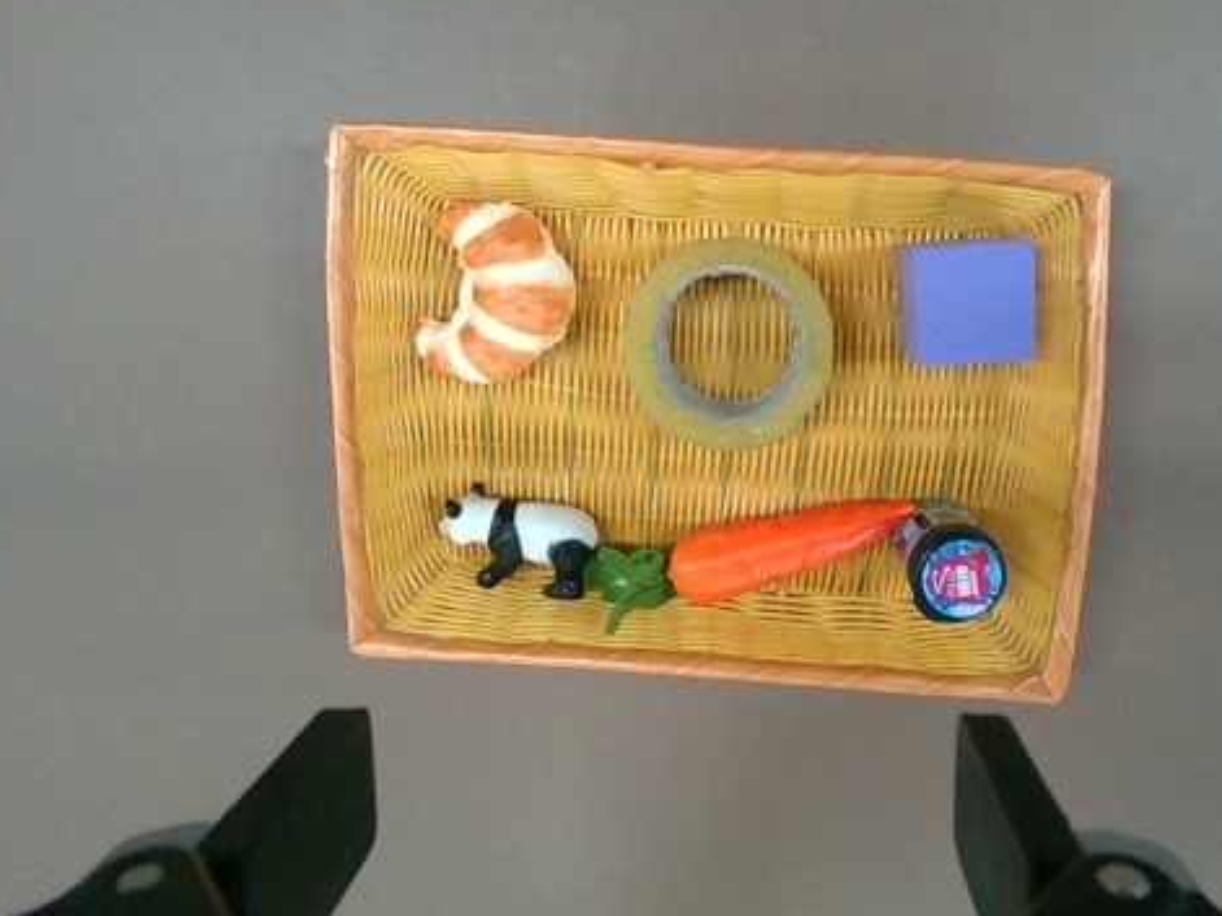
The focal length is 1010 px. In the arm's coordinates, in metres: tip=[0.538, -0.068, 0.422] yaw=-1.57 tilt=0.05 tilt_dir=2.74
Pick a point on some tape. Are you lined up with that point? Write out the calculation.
Tape: pixel (709, 421)
Spot straight below the gripper: (723, 414)
Gap right in the image ≈ -0.007 m
Gap up in the image ≈ -0.002 m
Image right, in the arm's axes = (cos(yaw), sin(yaw)) = (cos(-1.57), sin(-1.57)) = (0.001, -1.000)
Image up, in the arm's axes = (-sin(yaw), cos(yaw)) = (1.000, 0.001)
Move = gap right × image right + gap up × image up = -0.007 × (0.001, -1.000) + (-0.002) × (1.000, 0.001) = (-0.002, 0.007) m
Goal = tip + move = (0.538, -0.068) + (-0.002, 0.007) = (0.536, -0.061) m
Length of the move = √((-0.002)² + 0.007²) = 0.007 m
Lined up (within 0.02 m)? 0.007 < 0.02, so yes
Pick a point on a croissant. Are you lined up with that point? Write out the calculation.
Croissant: pixel (515, 307)
Spot straight below the gripper: (723, 414)
Gap right in the image ≈ -0.107 m
Gap up in the image ≈ 0.059 m
Image right, in the arm's axes = (cos(yaw), sin(yaw)) = (cos(-1.57), sin(-1.57)) = (0.001, -1.000)
Image up, in the arm's axes = (-sin(yaw), cos(yaw)) = (1.000, 0.001)
Move = gap right × image right + gap up × image up = -0.107 × (0.001, -1.000) + 0.059 × (1.000, 0.001) = (0.059, 0.107) m
Goal = tip + move = (0.538, -0.068) + (0.059, 0.107) = (0.597, 0.039) m
Length of the move = √(0.059² + 0.107²) = 0.122 m
Lined up (within 0.02 m)? 0.122 ≥ 0.02, so no
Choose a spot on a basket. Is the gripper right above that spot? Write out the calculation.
Basket: pixel (992, 437)
Spot straight below the gripper: (723, 414)
Gap right in the image ≈ 0.153 m
Gap up in the image ≈ -0.021 m
Image right, in the arm's axes = (cos(yaw), sin(yaw)) = (cos(-1.57), sin(-1.57)) = (0.001, -1.000)
Image up, in the arm's axes = (-sin(yaw), cos(yaw)) = (1.000, 0.001)
Move = gap right × image right + gap up × image up = 0.153 × (0.001, -1.000) + (-0.021) × (1.000, 0.001) = (-0.021, -0.153) m
Goal = tip + move = (0.538, -0.068) + (-0.021, -0.153) = (0.517, -0.221) m
Length of the move = √((-0.021)² + (-0.153)²) = 0.154 m
Lined up (within 0.02 m)? 0.154 ≥ 0.02, so no
